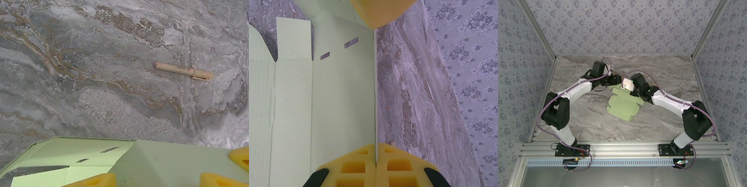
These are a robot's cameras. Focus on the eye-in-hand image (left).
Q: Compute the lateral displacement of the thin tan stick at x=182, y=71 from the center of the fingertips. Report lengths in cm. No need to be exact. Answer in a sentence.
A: Measured sideways from the fingers, the position of the thin tan stick at x=182, y=71 is 4 cm right.
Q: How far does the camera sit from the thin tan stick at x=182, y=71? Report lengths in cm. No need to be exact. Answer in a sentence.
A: From where the picture was taken, the thin tan stick at x=182, y=71 is about 33 cm away.
